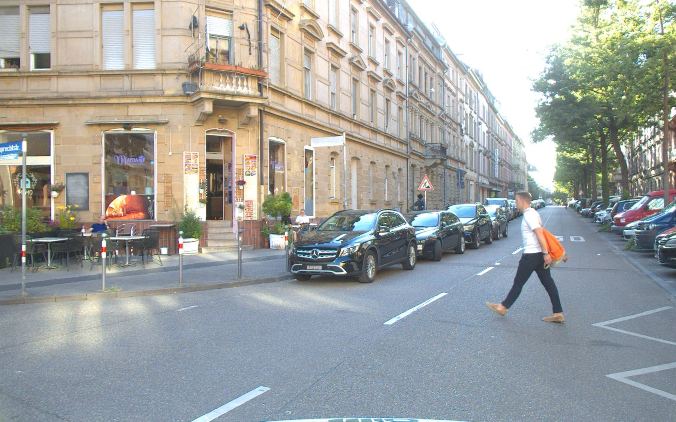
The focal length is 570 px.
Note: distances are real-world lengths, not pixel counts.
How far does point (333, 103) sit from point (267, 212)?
9297 millimetres

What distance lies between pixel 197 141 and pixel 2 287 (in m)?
7.87

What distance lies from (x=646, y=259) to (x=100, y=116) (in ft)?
56.1

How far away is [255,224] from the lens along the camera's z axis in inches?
754

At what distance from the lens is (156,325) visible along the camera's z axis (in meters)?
7.93

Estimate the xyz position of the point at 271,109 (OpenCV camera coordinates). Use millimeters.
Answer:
(-2524, -3289, 20034)

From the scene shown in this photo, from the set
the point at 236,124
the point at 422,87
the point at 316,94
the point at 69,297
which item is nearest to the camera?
the point at 69,297

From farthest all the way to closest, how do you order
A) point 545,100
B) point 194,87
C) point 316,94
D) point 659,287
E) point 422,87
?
point 422,87
point 545,100
point 316,94
point 194,87
point 659,287

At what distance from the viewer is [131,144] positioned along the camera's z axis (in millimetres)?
21123

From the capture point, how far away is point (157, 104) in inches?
710

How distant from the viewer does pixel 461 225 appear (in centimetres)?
1920

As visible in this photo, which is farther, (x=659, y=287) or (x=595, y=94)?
(x=595, y=94)

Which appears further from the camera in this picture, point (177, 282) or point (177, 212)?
point (177, 212)

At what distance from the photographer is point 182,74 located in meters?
17.9

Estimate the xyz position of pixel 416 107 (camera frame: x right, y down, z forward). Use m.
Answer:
(5.13, -6.71, 40.07)

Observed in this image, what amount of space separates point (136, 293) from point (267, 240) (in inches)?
342

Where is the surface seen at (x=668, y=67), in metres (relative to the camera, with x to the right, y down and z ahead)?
(10.97, -4.53, 19.22)

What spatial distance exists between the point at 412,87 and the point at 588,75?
67.4ft

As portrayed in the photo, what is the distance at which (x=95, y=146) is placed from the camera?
18.2 m

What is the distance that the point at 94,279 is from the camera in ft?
41.1

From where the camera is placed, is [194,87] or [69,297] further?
[194,87]

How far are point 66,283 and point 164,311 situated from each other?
4.33 meters

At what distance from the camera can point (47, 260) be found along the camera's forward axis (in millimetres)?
14181
